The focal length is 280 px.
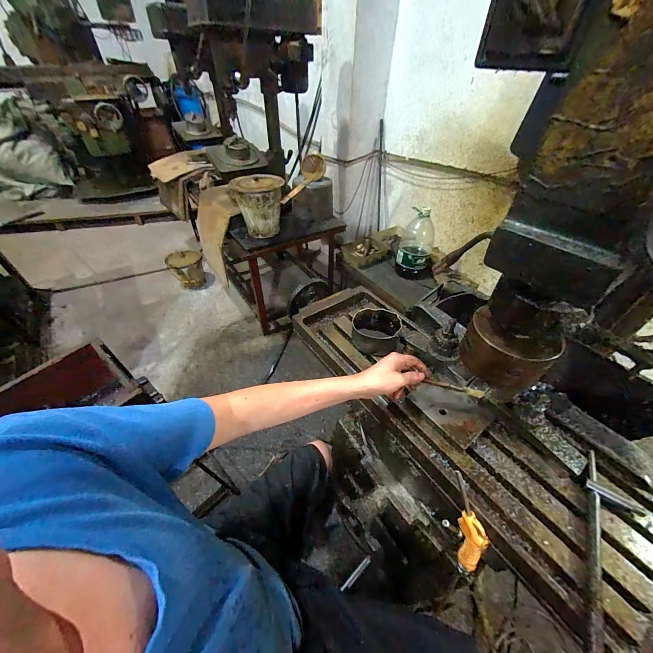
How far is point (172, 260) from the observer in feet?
6.805

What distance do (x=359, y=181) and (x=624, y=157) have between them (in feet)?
6.836

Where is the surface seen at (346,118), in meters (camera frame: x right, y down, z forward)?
(0.138, -1.418, 1.928)

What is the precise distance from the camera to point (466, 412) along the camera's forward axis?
1.702 ft

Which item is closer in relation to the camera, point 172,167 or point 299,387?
point 299,387

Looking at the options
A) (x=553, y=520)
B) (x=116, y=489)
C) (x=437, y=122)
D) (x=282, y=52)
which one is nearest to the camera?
(x=116, y=489)

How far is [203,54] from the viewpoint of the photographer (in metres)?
1.465

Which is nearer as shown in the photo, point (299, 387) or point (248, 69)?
point (299, 387)

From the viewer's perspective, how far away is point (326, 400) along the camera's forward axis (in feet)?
1.491

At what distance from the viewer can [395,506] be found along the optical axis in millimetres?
581

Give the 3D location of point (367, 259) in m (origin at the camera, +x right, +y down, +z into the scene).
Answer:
(0.247, -0.404, 1.713)

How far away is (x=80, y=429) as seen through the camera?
24.6 cm

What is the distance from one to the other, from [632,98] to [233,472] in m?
1.493

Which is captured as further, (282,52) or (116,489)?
(282,52)

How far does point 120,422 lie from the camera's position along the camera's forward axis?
284mm

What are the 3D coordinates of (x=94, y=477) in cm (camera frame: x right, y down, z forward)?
(-19.4, 12.7, 23.7)

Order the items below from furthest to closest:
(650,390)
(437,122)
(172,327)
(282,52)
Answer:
(172,327) > (437,122) > (282,52) > (650,390)

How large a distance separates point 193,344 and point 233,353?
274 mm

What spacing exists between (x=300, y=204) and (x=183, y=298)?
1.153 meters

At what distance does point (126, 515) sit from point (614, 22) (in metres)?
0.550

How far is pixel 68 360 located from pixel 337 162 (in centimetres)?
203.2

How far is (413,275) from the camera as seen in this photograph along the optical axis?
159.4 cm

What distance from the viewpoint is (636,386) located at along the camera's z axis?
1.931ft
